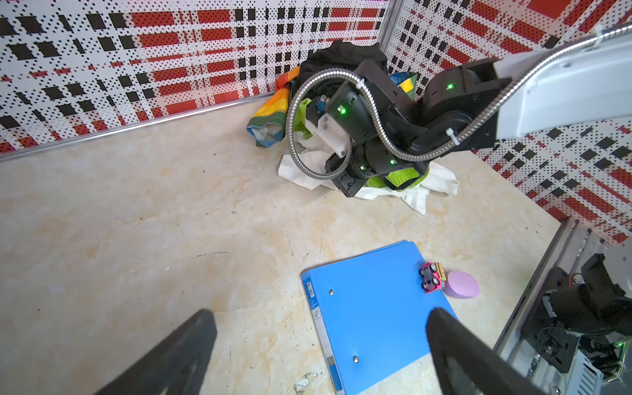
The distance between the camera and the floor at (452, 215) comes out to 50.7 cm.
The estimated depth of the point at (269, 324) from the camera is 32.0 cm.
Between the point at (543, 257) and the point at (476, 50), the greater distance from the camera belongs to the point at (476, 50).
